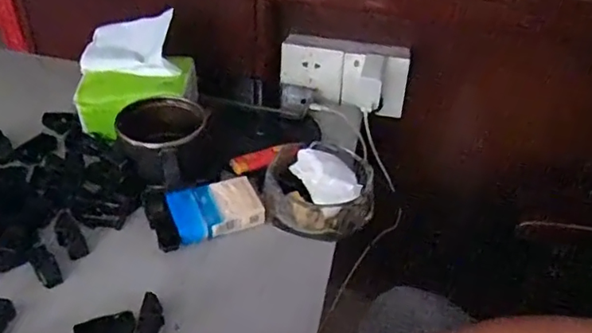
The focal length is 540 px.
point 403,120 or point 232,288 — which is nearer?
point 232,288

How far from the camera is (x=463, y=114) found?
0.748 m

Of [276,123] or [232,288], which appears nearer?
[232,288]

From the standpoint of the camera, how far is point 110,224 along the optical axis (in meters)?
0.544

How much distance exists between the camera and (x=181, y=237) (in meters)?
0.533

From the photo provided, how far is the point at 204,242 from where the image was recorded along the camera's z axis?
0.533m

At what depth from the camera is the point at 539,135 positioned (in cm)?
74.1

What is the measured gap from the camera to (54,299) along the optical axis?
1.560ft

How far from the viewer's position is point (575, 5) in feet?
1.864

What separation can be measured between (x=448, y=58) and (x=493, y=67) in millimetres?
56

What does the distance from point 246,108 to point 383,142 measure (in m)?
0.227

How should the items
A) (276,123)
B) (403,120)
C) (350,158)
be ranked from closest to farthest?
(350,158) < (276,123) < (403,120)

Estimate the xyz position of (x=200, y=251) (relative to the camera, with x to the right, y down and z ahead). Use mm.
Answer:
(-93, 82, 528)

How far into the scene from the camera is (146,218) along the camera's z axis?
0.555m

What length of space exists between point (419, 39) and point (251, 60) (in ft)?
0.762

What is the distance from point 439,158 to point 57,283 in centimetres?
54.3

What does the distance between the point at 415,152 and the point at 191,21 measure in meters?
0.371

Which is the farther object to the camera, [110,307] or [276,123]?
[276,123]

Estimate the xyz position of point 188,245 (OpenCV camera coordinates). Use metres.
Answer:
(-0.104, 0.077, 0.530)

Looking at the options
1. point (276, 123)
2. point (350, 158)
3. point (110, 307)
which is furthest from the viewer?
point (276, 123)

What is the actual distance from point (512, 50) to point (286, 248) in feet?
1.184

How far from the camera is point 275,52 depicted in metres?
0.741

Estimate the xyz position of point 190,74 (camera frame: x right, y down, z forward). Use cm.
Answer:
(-12.9, -11.3, 66.5)
